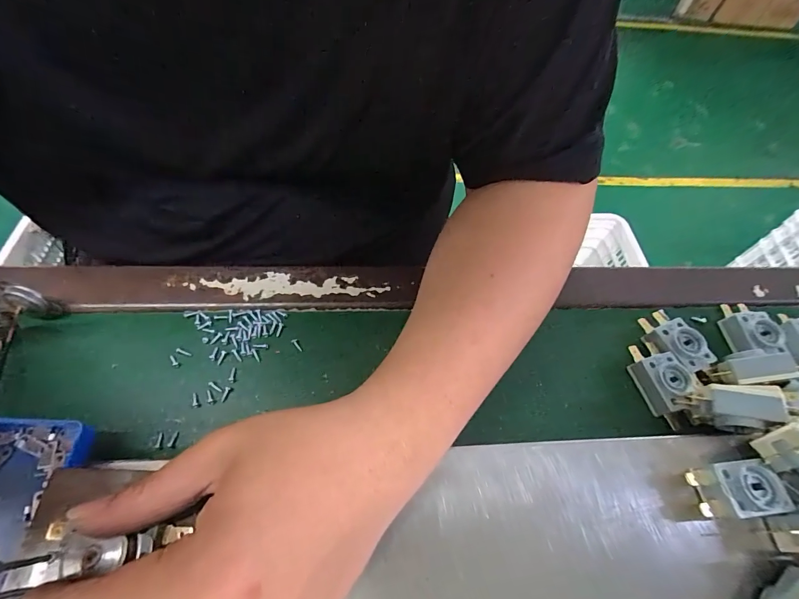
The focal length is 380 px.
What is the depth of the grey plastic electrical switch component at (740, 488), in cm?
20.4
